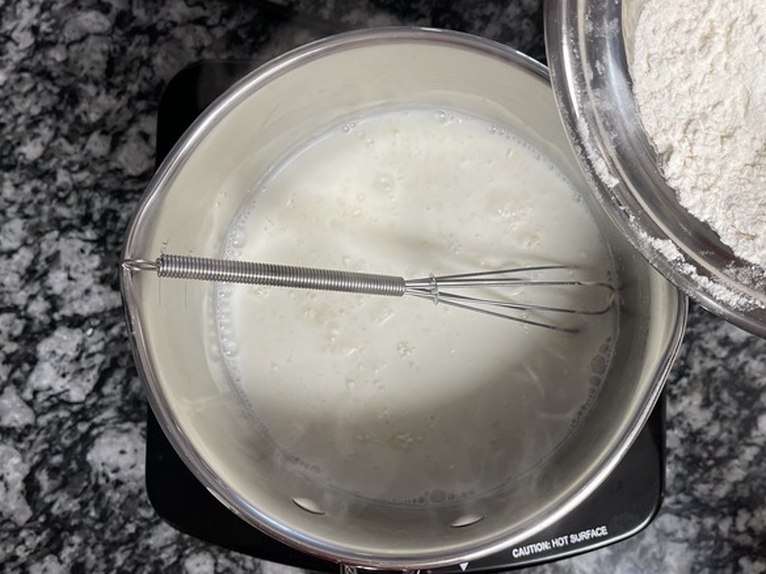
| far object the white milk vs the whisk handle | the white milk |
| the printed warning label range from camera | 483mm |
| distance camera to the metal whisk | 461mm |
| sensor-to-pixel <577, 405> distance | 512mm |
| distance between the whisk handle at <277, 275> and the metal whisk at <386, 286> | 43mm |
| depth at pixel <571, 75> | 437mm |
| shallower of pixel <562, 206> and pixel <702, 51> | pixel <702, 51> |
